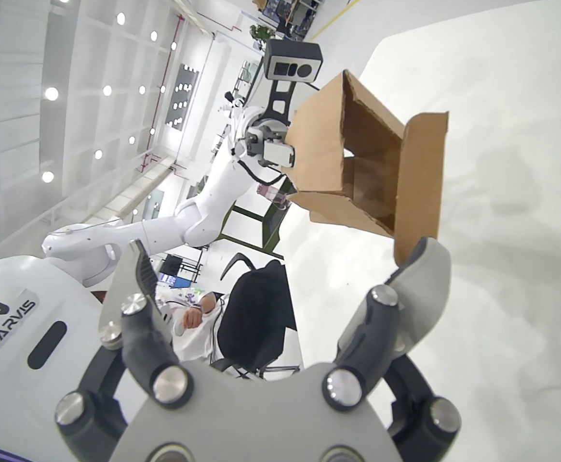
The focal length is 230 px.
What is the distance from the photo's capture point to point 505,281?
0.647 ft

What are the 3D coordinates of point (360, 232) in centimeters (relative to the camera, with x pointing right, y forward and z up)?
(13.7, 40.2, 0.0)

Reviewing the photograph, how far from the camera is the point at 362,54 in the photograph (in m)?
1.98

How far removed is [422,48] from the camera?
0.37m

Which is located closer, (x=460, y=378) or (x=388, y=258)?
(x=460, y=378)

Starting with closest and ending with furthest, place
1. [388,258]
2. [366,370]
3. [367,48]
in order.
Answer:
[366,370]
[388,258]
[367,48]

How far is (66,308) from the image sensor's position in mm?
317

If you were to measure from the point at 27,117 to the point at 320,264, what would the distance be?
5.19 metres

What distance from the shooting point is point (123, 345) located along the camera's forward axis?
71 mm

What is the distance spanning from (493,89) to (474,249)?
0.19 meters

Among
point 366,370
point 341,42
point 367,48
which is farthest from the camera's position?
point 341,42

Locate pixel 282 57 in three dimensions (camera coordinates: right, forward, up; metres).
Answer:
(0.002, 0.251, 0.201)

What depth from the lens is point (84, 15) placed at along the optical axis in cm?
299.5

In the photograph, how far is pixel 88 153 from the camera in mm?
4445

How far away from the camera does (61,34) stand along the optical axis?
9.442 feet

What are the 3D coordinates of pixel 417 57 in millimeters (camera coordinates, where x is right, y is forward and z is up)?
(239, 380, 302)

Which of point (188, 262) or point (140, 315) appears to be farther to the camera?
point (188, 262)

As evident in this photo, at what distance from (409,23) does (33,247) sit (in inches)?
246.39

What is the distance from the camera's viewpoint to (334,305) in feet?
1.34

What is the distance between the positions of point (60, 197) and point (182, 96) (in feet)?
12.15

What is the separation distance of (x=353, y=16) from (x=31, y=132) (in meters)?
5.07

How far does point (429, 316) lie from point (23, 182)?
5.54m

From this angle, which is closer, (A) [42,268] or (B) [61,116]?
(A) [42,268]
